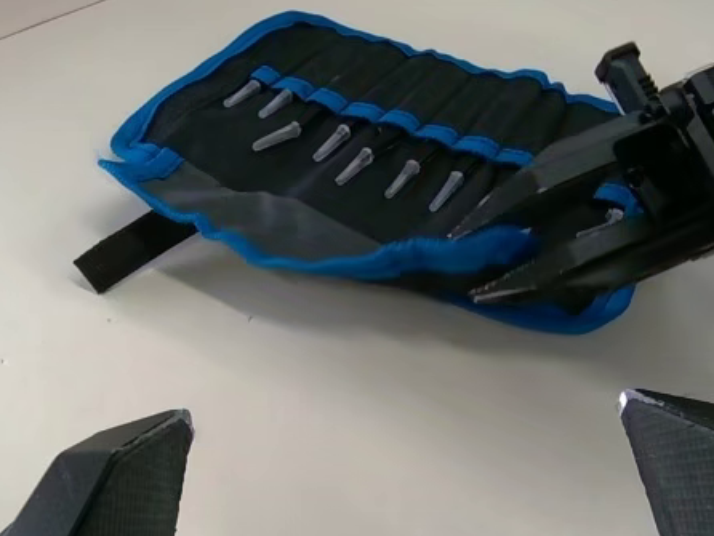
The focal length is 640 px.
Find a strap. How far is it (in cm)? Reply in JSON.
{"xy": [133, 247], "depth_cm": 23.9}
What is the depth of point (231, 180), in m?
0.26
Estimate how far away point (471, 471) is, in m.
0.19
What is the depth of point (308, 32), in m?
0.33
